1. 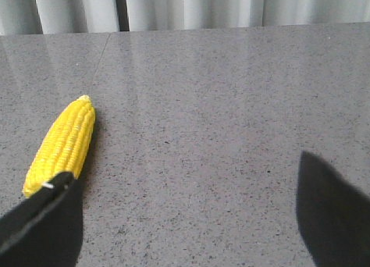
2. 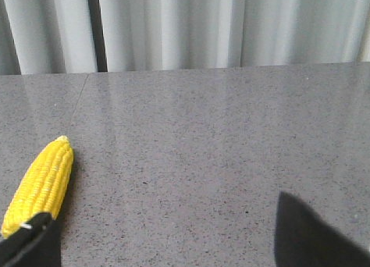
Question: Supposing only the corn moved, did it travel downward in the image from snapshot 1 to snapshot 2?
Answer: Yes

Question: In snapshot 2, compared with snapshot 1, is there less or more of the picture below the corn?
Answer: Less

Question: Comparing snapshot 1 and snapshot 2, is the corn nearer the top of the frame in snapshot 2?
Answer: No

